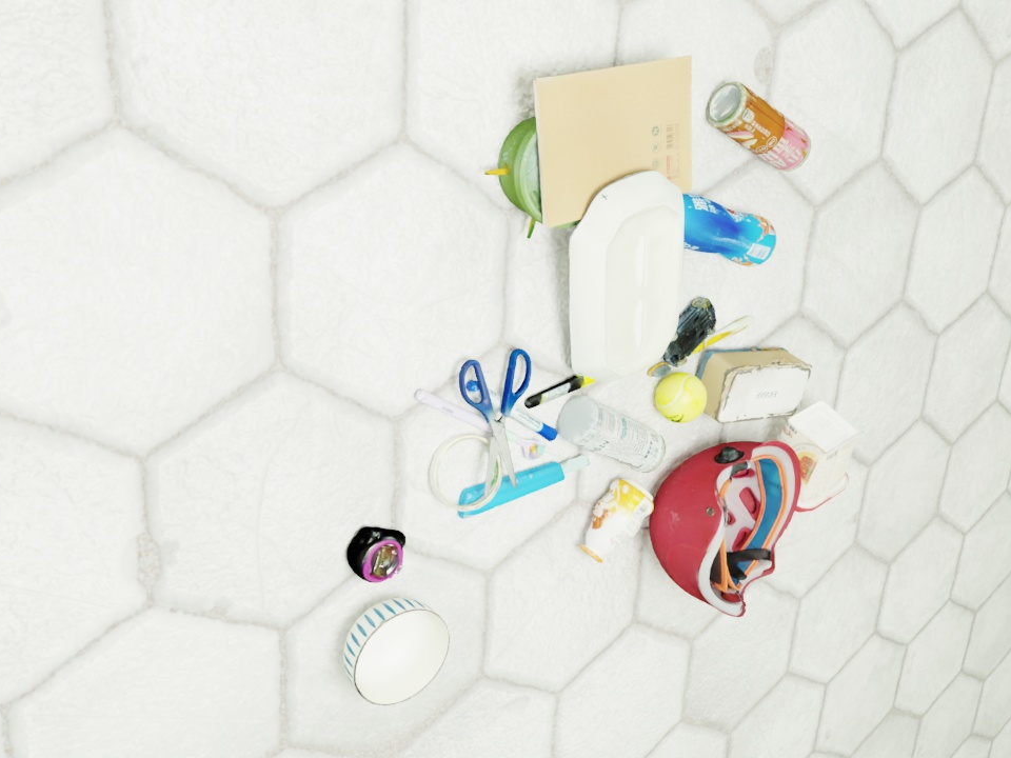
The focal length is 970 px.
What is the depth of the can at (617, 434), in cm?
118.1
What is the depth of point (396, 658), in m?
1.026
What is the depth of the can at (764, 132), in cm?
117.4
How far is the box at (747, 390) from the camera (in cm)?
130.4
